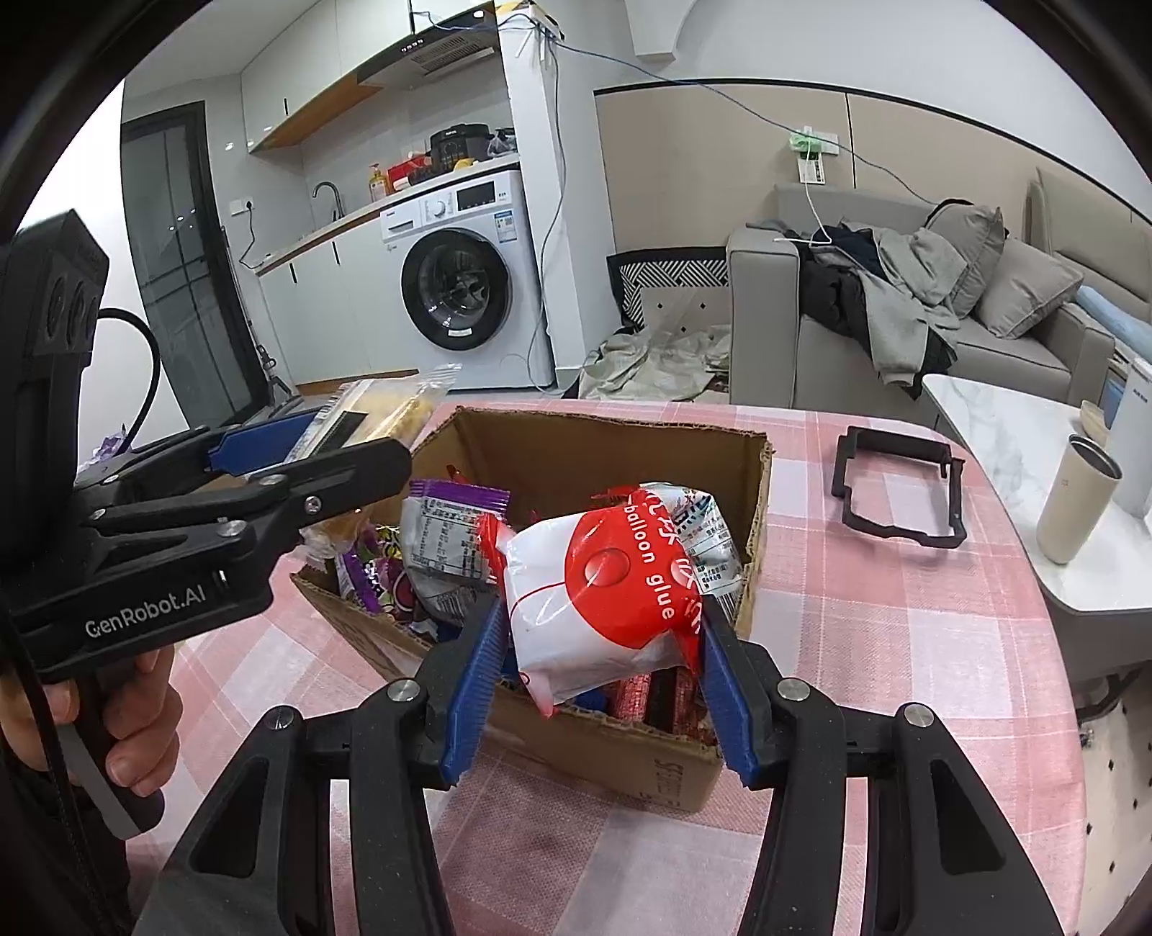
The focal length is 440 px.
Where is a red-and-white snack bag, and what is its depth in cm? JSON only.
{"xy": [602, 592], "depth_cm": 11.3}
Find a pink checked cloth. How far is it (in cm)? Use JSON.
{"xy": [882, 622], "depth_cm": 24.2}
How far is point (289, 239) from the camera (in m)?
2.204
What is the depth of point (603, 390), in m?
1.788
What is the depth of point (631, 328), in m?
2.274
